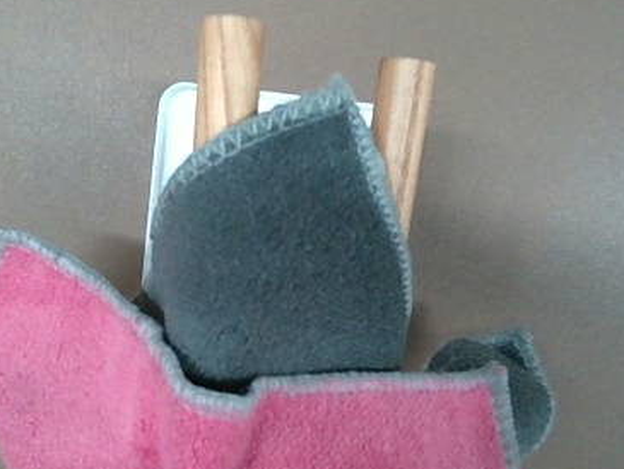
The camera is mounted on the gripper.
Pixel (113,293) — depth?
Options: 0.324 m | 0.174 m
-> 0.174 m
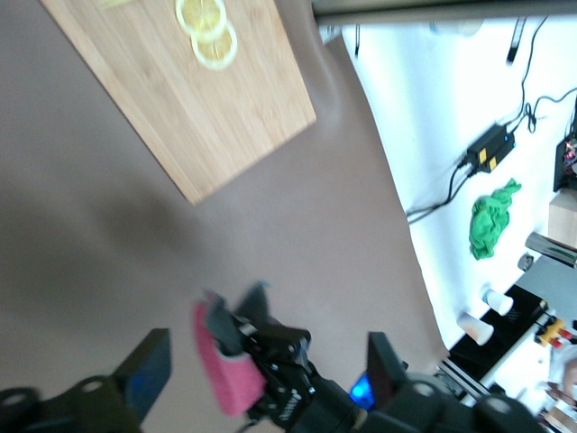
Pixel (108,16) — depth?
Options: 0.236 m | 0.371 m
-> 0.371 m
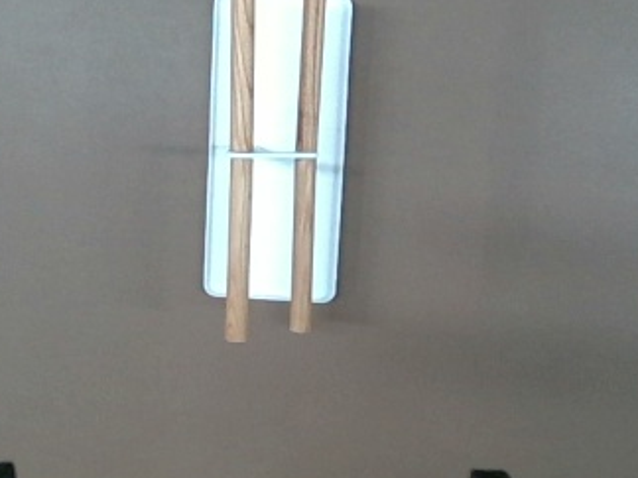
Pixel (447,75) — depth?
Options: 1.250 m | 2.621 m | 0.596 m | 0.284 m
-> 0.596 m
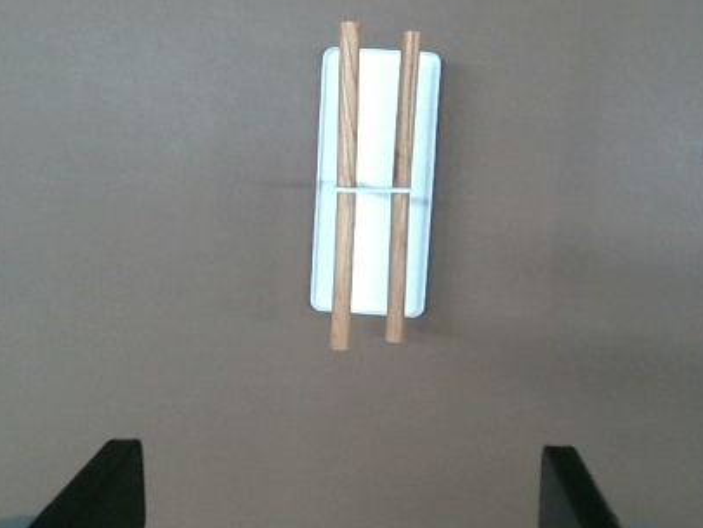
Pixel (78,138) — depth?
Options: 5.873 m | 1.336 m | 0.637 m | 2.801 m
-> 0.637 m
